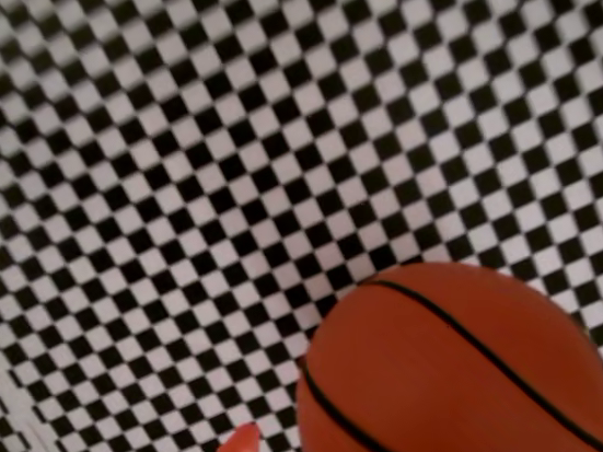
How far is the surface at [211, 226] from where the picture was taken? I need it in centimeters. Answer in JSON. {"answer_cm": 10.7}
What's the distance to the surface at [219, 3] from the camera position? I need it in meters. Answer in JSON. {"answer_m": 0.101}
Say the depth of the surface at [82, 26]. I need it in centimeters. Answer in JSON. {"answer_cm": 10.2}
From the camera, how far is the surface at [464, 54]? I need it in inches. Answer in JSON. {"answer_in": 3.9}
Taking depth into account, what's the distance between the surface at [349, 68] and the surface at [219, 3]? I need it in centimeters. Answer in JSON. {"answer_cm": 3.7}
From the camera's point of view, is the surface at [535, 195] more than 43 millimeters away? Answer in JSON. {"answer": true}
